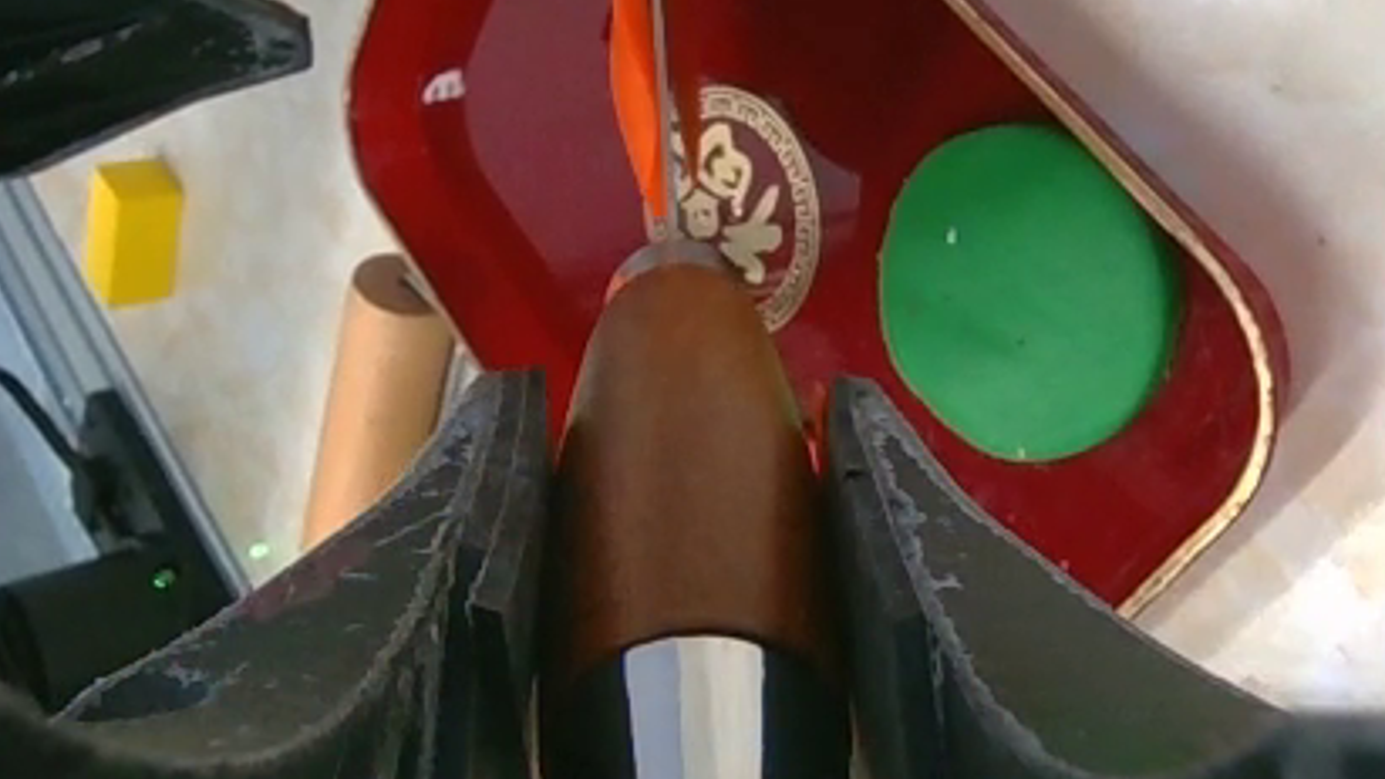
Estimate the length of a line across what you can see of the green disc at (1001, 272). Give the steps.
Real span ≈ 5.9 cm
Edges: (909, 180), (1138, 409)
Apparent span = √((1138 − 909)² + (409 − 180)²) = 324 px
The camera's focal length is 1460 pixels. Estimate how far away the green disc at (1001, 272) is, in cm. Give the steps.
Depth = focal length × real span / apparent span = 1460 × 5.9 / 324 = 26.6 cm
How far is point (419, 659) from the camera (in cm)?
7.8
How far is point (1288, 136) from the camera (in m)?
0.228
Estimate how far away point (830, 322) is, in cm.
30.3
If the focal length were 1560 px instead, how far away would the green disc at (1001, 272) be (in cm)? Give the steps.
Depth = focal length × real span / apparent span = 1560 × 5.9 / 324 = 28.4 cm
